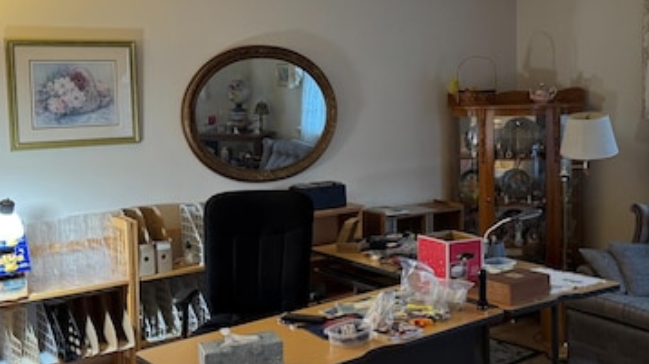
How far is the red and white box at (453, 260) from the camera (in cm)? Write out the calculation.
Edges: (416, 257), (484, 257)
True span ≈ 27.2 cm
Span in the image = 484 − 416 = 68 px
Focal length ≈ 780 px
Distance from the camera = focal length × true span ÷ span in the image = 780 × 27.2 ÷ 68 = 312.0 cm
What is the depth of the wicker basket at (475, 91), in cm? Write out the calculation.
Edges: (476, 54), (476, 103)
True span ≈ 32.8 cm
Span in the image = 103 − 54 = 49 px
Distance from the camera = focal length × true span ÷ span in the image = 780 × 32.8 ÷ 49 = 522.1 cm
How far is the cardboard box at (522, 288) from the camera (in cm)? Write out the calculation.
Edges: (486, 291), (550, 283)
True span ≈ 25.6 cm
Span in the image = √((550 − 486)² + (291 − 283)²) = 64 px
Distance from the camera = focal length × true span ÷ span in the image = 780 × 25.6 ÷ 64 = 312.0 cm
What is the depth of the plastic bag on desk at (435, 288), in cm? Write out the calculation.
Edges: (400, 279), (466, 300)
True span ≈ 26.7 cm
Span in the image = √((466 − 400)² + (300 − 279)²) = 69 px
Distance from the camera = focal length × true span ÷ span in the image = 780 × 26.7 ÷ 69 = 301.8 cm
